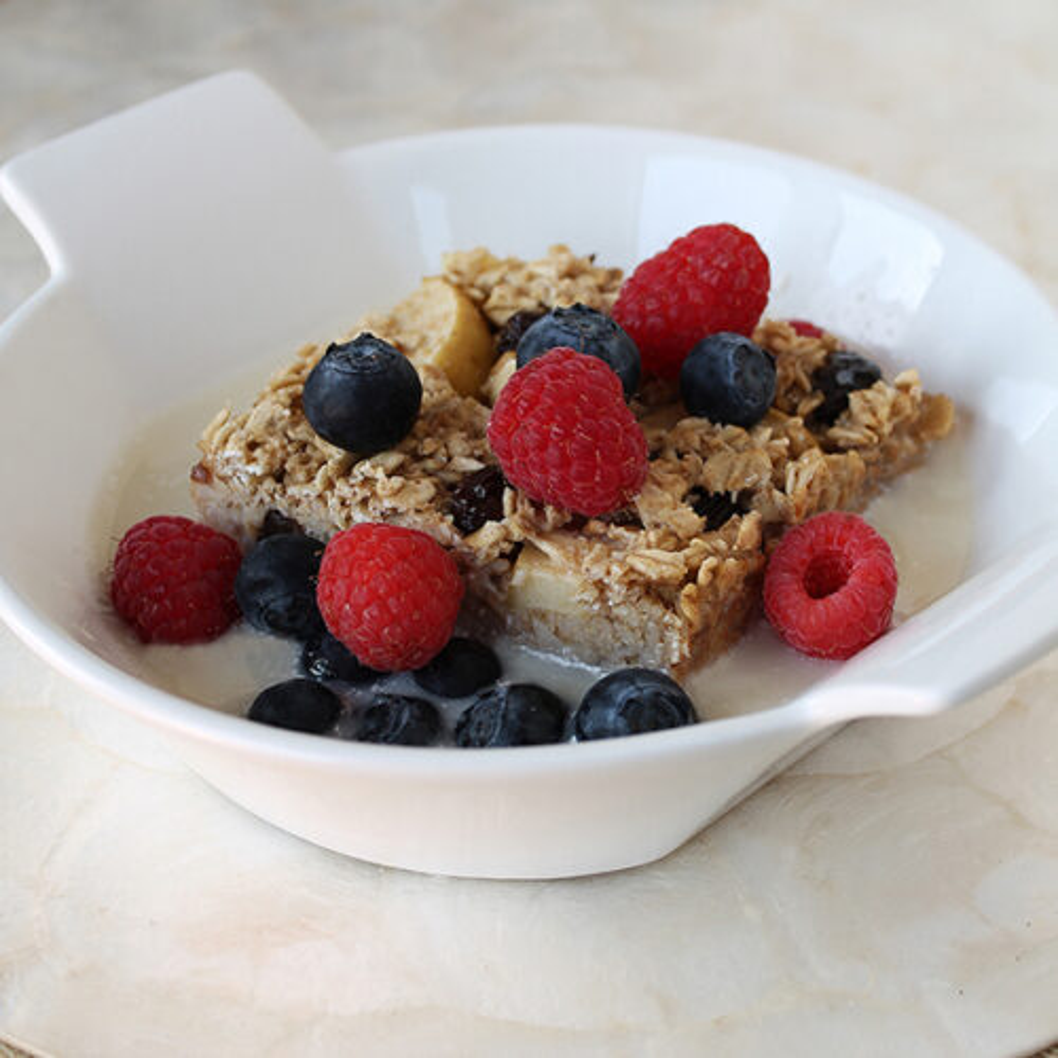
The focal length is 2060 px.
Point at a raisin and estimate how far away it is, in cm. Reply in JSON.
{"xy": [841, 384], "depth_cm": 31.8}
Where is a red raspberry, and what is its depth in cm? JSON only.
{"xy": [570, 434], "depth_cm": 27.3}
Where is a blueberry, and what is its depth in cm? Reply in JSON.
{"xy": [631, 705], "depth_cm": 26.5}
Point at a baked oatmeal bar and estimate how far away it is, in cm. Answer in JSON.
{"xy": [553, 551], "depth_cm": 28.5}
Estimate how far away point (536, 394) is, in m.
0.274
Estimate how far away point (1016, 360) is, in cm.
32.0
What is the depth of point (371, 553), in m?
0.273
